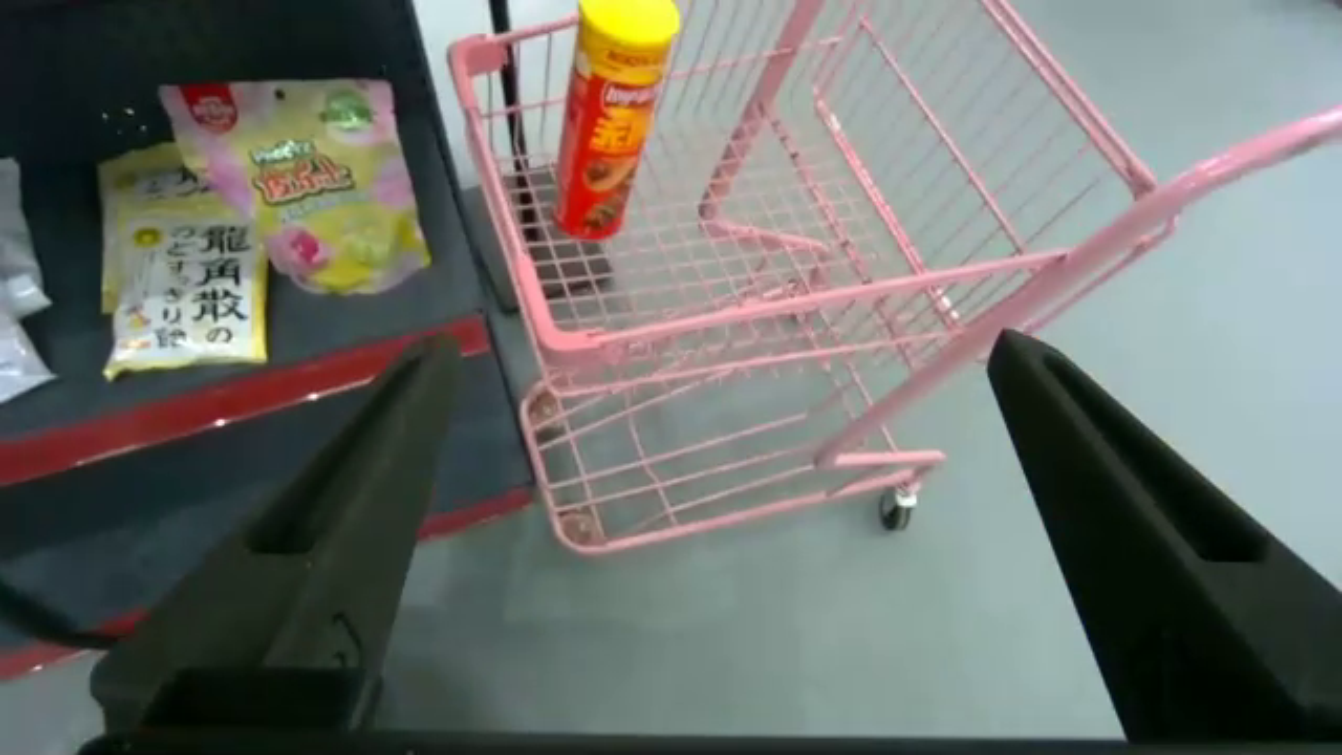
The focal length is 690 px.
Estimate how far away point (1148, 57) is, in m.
2.04
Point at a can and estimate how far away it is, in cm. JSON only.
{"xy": [625, 49], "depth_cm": 45.5}
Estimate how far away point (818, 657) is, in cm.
110.5
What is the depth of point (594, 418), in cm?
115.2
